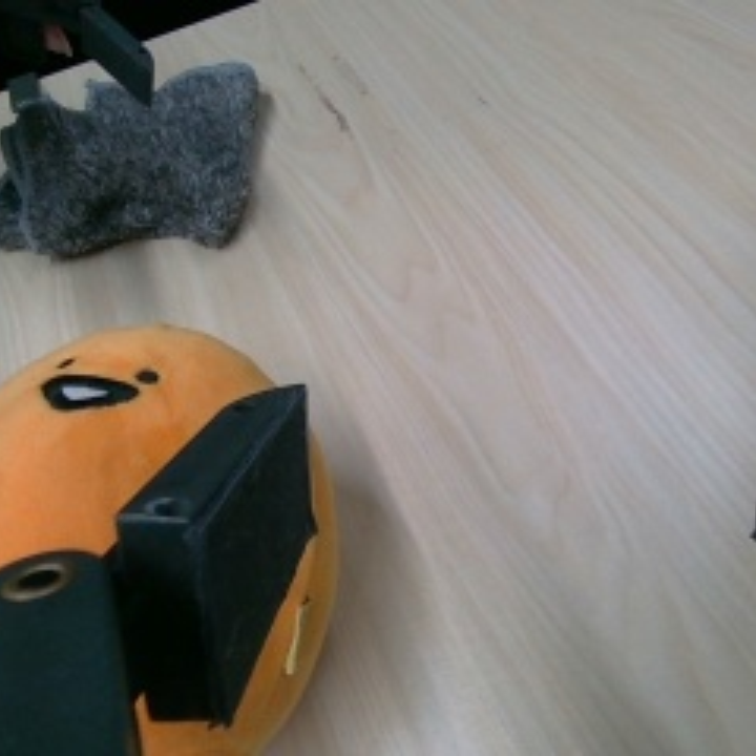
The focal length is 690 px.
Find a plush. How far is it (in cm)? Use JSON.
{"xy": [26, 480], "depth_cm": 16.4}
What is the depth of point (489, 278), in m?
0.33
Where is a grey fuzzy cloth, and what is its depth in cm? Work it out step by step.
Position in the image: (124, 168)
Edges: (7, 165), (249, 154)
Size in the image = √((249 - 7)² + (165 - 154)²) = 242 px
Real size ≈ 12.6 cm
Depth = focal length · real size / size in the image = 690 · 12.6 / 242 = 35.9 cm
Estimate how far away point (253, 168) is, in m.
0.40
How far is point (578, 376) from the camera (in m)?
0.29
